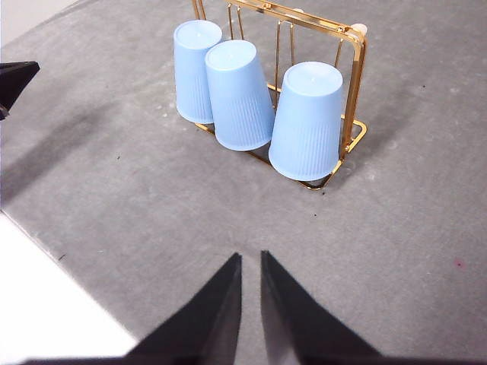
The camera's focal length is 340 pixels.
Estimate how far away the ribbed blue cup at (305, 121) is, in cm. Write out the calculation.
Physical size ≈ 12.2 cm
Opposite edges: (301, 180), (310, 62)
Size in the image = √((310 − 301)² + (180 − 62)²) = 118 px
Depth = focal length × physical size ÷ size in the image = 340 × 12.2 ÷ 118 = 35.2 cm
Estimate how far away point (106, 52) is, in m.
0.675
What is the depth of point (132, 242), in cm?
42.0
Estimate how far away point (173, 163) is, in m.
0.485
